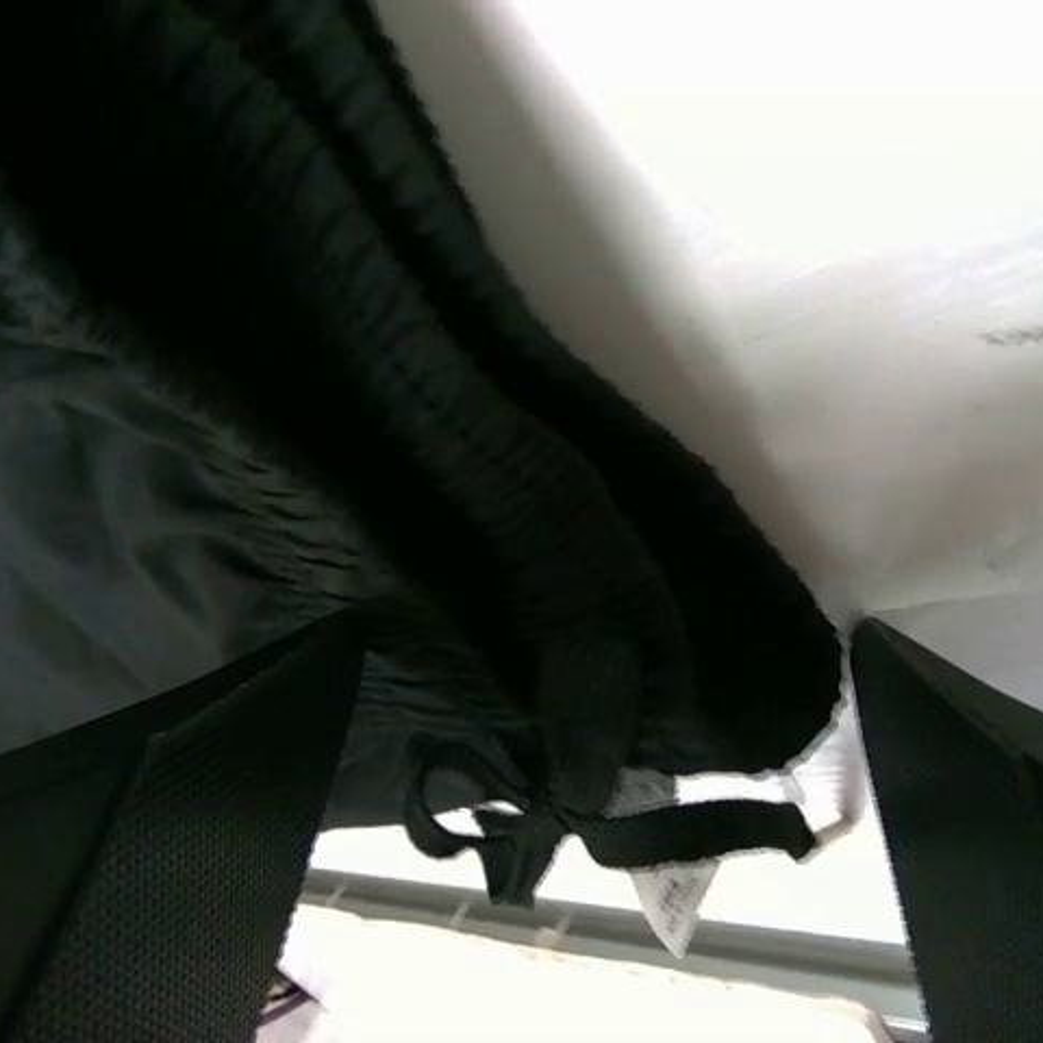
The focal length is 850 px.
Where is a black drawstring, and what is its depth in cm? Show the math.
Position in the image: (587, 694)
Opposite edges: (577, 646), (615, 867)
Span in pixels = sqrt((615 - 577)**2 + (867 - 646)**2) = 224 px
Real span ~ 3.9 cm
Depth = focal length * real span / span in pixels = 850 * 3.9 / 224 = 14.8 cm
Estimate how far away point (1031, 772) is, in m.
0.08
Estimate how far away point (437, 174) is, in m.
0.12
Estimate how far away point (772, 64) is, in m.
0.10
